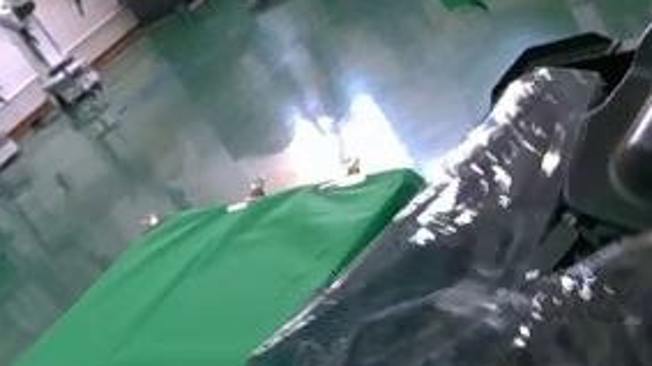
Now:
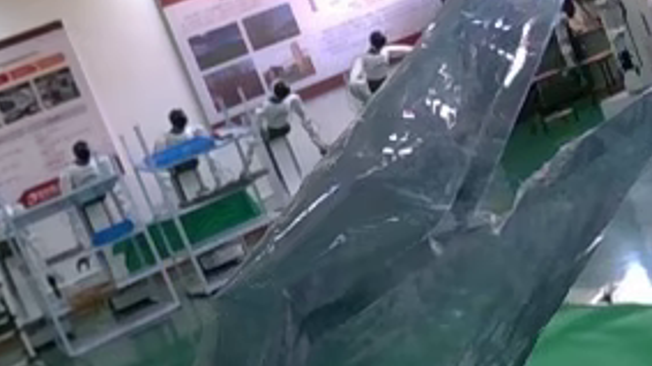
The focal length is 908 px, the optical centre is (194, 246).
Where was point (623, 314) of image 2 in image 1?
[275, 204]
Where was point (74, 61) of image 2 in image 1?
out of view
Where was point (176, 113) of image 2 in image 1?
out of view
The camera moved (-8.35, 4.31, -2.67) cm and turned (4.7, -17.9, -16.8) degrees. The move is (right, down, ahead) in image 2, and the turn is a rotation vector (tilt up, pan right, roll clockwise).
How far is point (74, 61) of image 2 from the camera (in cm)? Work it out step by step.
Same point in image 1: out of view, so can't triangulate
Depth by eye: about 788.3 cm
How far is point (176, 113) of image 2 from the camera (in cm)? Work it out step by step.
Same point in image 1: out of view, so can't triangulate
Depth by eye: about 770.7 cm
